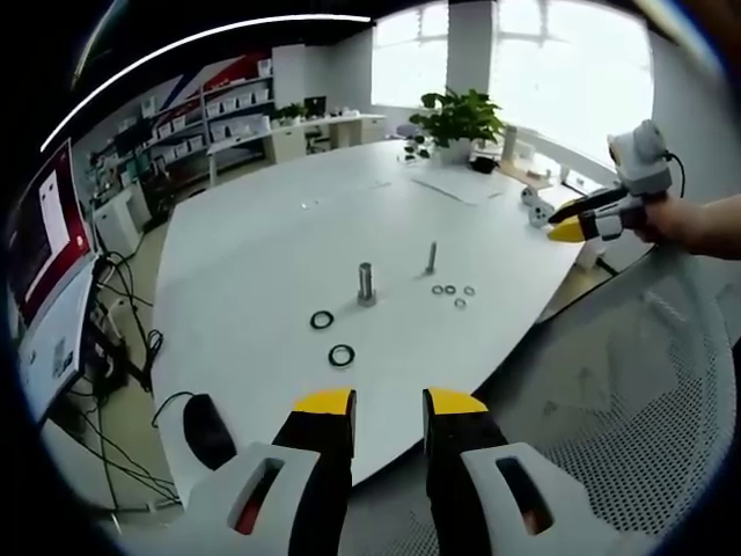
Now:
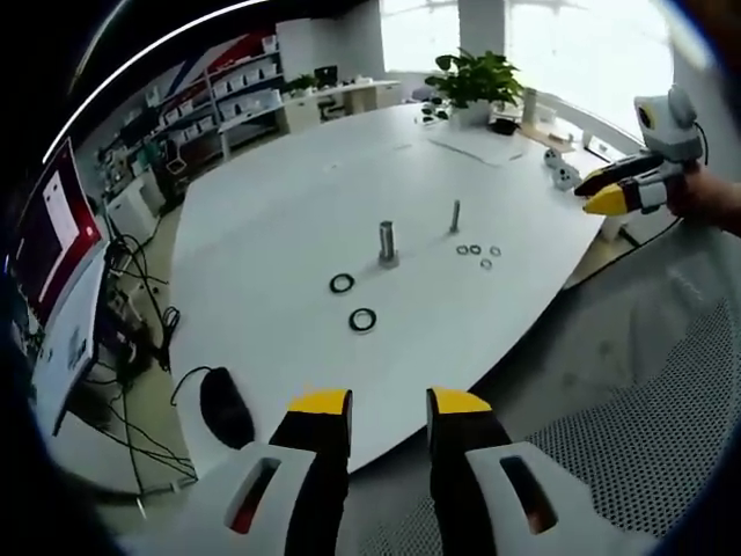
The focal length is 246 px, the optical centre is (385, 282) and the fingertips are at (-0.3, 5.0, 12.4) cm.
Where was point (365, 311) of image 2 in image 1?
[343, 347]
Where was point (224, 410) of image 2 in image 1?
[207, 435]
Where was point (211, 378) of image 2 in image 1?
[193, 403]
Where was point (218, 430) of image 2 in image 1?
[201, 454]
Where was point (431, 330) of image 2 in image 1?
[407, 366]
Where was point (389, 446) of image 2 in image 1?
[385, 463]
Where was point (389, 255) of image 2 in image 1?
[367, 295]
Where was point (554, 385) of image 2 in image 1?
[530, 413]
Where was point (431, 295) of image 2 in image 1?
[407, 334]
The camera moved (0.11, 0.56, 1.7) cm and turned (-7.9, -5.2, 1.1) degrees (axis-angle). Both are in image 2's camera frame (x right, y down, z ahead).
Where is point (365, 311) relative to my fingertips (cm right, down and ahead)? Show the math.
In image 1: (343, 347)
Lens distortion: small
Without the rotation = (343, 347) rotated by (7.9, 5.2, -1.1) degrees = (367, 312)
Disparity in x = 367 - 365 = 2 px, too small to triangulate
Estimated depth ≈ 31.2 cm
Right of the camera = (x - centre x) · depth / focal length = (365 - 385) · 31.2 / 246 = -2.5 cm
Down from the camera = (y - centre y) · depth / focal length = (311 - 282) · 31.2 / 246 = 3.7 cm
From the fingertips = (right, down, depth) - fingertips = (-2.5, 3.7, 31.2) - (-0.3, 5.0, 12.4) = (-2.2, -1.3, 18.8) cm
Between the fingers? no
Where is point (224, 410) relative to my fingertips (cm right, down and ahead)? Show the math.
In image 1: (207, 435)
Lens distortion: too large to triangulate
Estimated depth ≈ 21.4 cm
Right of the camera ≈ -19.0 cm
Down from the camera ≈ 15.1 cm
From the fingertips = (right, down, depth) - fingertips = (-19.0, 15.1, 21.4) - (-0.3, 5.0, 12.4) = (-18.7, 10.1, 9.0) cm
Between the fingers? no
